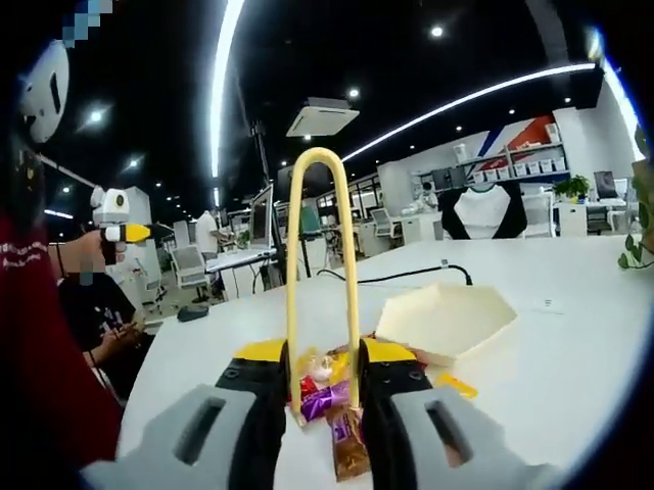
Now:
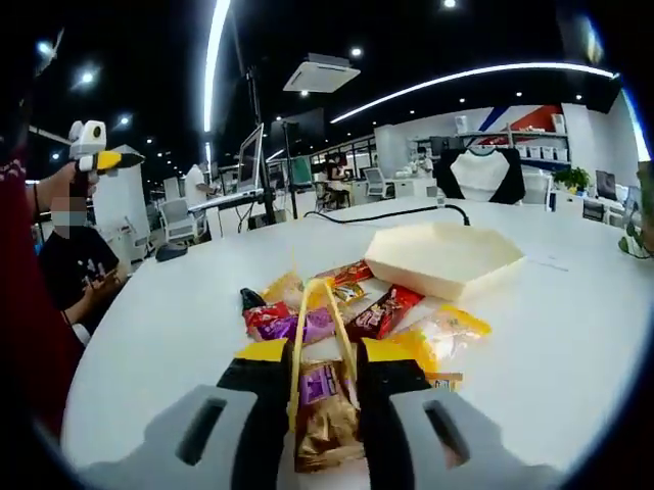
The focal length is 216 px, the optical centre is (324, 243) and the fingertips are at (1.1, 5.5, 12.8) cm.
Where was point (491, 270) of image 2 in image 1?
[487, 336]
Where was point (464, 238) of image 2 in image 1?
[467, 299]
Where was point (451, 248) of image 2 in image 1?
[453, 311]
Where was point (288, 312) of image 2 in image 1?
[316, 387]
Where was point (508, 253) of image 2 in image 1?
[504, 314]
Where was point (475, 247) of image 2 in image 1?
[475, 308]
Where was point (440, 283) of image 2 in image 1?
[439, 357]
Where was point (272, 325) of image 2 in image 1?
[304, 399]
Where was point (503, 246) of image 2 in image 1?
[500, 306]
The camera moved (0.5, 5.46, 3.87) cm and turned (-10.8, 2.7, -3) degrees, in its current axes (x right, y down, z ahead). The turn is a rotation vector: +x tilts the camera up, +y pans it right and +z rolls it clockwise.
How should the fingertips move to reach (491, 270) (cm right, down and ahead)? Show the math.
Same point in image 1: (487, 336)
Lens distortion: too large to triangulate
Depth ≈ 18.8 cm
Right of the camera ≈ 18.8 cm
Down from the camera ≈ 3.0 cm
Offset = (right, down, depth) - fingertips = (18.8, 3.0, 18.8) - (1.1, 5.5, 12.8) = (17.7, -2.5, 6.0) cm
If I closed now, would that point be between the fingertips? no
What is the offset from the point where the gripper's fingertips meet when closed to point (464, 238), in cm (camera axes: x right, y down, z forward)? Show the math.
Same point in image 1: (467, 299)
Lens distortion: too large to triangulate
Depth ≈ 28.4 cm
Right of the camera ≈ 21.8 cm
Down from the camera ≈ -0.8 cm
Offset = (right, down, depth) - fingertips = (21.8, -0.8, 28.4) - (1.1, 5.5, 12.8) = (20.7, -6.3, 15.6) cm
If I closed now, would that point be between the fingertips? no
